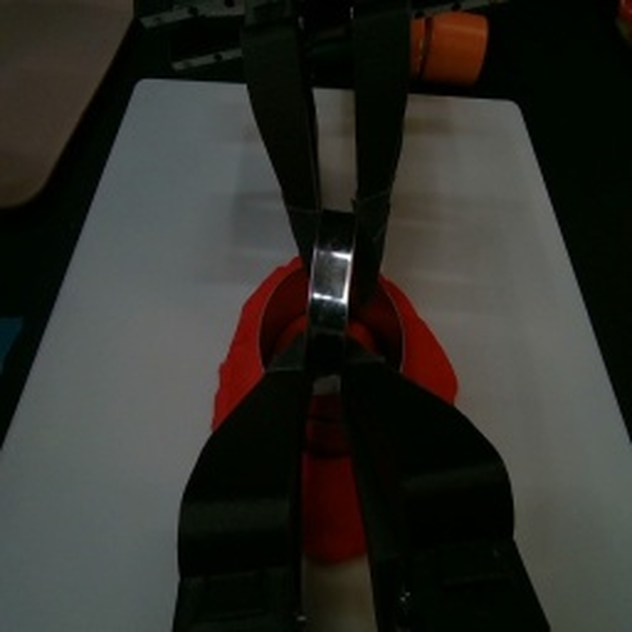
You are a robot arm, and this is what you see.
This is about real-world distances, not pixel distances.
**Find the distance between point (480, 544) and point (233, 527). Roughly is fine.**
It comes to 46 millimeters.

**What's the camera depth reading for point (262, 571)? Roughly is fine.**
That's 70 millimeters.

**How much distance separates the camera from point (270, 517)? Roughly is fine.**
I'd say 70 millimeters.

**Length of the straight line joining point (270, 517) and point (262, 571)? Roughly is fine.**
Just about 7 millimeters.

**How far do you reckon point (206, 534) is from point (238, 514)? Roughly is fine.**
Looks like 6 millimeters.

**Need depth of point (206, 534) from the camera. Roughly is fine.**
The depth is 69 millimeters.

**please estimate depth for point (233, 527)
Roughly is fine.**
Somewhere near 70 millimeters.

